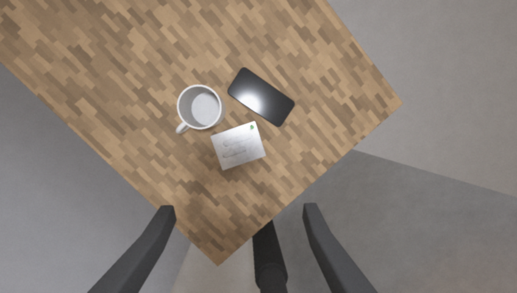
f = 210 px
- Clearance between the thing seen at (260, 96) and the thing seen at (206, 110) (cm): 2
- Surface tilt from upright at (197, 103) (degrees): 89
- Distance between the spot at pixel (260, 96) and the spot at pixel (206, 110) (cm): 13
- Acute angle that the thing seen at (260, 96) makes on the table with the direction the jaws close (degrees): 34
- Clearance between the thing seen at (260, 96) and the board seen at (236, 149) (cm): 2
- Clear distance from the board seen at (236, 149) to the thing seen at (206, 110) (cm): 2
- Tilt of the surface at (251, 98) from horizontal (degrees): 0
